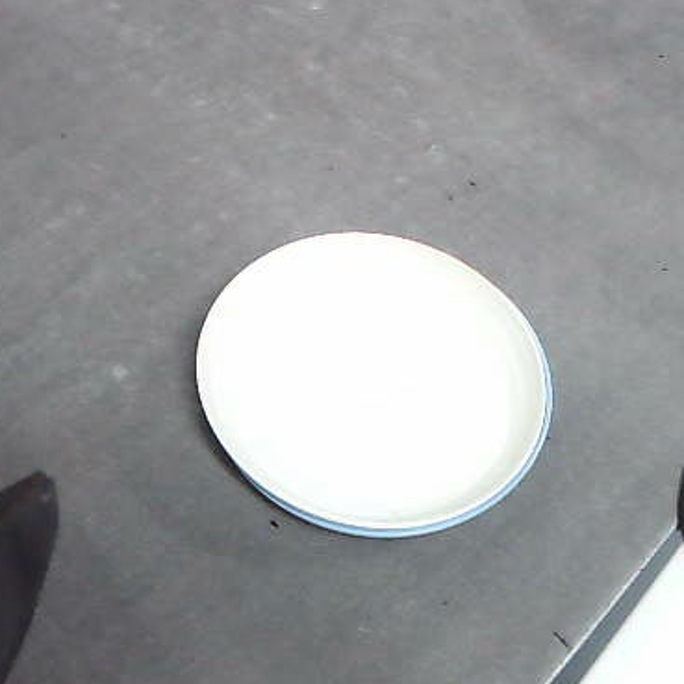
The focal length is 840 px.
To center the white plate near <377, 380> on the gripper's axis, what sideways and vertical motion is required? right by 0.2 centimeters; down by 15.9 centimeters
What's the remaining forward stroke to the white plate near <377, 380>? 35.3 centimeters
